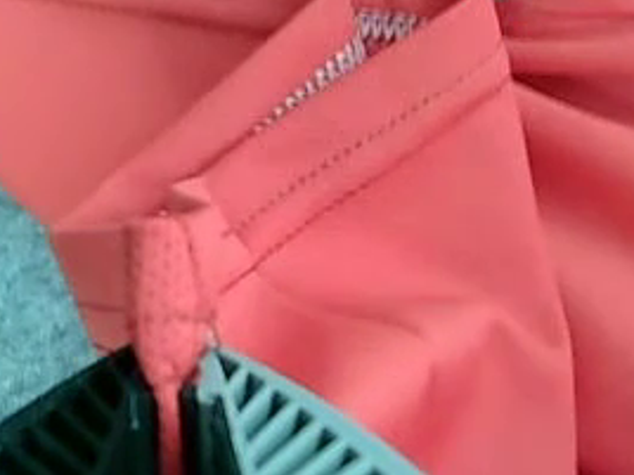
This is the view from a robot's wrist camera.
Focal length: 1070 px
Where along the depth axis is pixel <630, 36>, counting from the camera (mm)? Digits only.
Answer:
184
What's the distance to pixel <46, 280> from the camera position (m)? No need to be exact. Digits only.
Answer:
0.20
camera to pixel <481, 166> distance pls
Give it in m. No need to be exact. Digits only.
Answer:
0.17
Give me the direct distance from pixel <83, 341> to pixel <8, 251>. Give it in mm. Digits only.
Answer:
23
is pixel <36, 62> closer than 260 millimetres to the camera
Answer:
yes
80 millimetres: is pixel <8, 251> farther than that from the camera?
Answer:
yes
